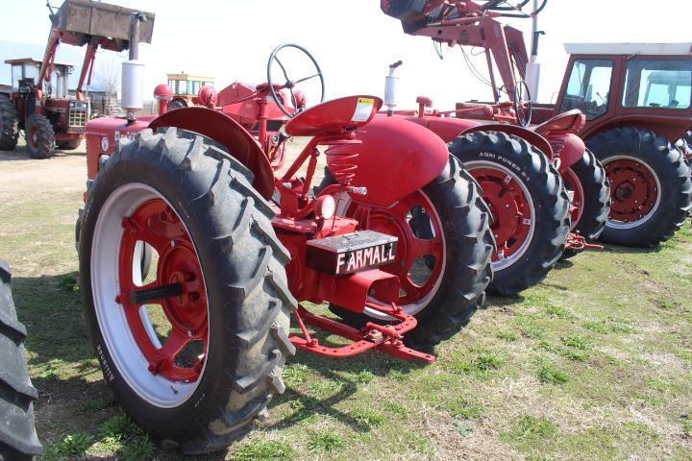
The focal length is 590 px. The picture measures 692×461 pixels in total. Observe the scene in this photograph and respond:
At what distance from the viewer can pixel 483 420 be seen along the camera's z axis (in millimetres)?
2881

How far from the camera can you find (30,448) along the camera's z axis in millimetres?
1482

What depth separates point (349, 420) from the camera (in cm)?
279

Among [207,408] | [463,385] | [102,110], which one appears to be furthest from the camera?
[102,110]

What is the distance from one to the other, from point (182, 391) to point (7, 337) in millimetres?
958

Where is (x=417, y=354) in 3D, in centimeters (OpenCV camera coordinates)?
(37, 63, 301)

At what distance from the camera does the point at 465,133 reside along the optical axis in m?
5.16

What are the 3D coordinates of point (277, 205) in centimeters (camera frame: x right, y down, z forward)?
(-43, -16, 373)

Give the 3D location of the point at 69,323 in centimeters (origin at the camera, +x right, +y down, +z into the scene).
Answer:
(-174, 58, 372)

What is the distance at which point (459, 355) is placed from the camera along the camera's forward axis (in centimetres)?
365

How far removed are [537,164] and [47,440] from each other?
3.91 m

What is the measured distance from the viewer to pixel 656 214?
7.16m

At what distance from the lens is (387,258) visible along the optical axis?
9.91 ft

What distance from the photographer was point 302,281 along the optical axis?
2.95 metres

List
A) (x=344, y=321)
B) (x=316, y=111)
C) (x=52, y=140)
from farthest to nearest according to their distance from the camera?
(x=52, y=140) > (x=344, y=321) > (x=316, y=111)

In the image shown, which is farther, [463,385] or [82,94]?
[82,94]

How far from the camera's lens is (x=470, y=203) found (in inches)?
136

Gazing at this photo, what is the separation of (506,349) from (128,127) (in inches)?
123

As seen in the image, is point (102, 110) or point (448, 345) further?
point (102, 110)

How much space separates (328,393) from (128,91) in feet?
7.76

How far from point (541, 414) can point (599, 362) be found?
3.01ft

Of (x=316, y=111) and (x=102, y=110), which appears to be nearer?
(x=316, y=111)

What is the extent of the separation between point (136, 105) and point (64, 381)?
73.3 inches
